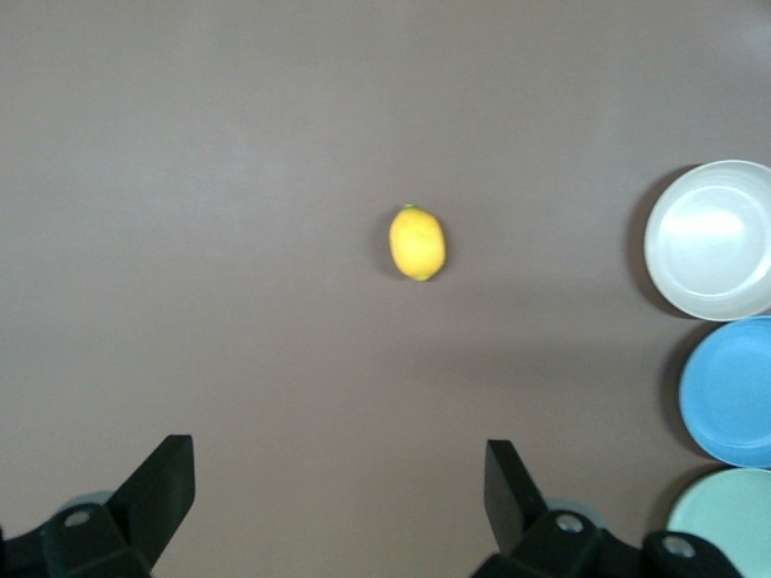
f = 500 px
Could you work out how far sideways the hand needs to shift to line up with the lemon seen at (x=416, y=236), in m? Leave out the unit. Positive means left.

-0.062

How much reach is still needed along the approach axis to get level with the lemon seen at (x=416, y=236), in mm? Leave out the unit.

415

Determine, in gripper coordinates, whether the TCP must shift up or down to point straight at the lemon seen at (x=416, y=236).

up

